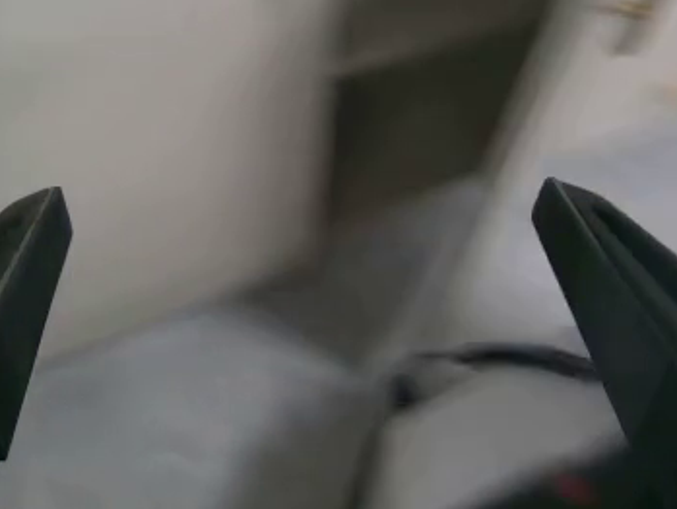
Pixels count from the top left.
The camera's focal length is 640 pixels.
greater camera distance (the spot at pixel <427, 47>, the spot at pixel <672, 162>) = the spot at pixel <672, 162>
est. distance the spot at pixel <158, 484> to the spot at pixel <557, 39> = 68.0 centimeters
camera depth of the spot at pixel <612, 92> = 87.8 centimeters
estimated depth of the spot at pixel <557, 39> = 71.2 centimeters
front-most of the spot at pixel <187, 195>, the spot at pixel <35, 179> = the spot at pixel <35, 179>
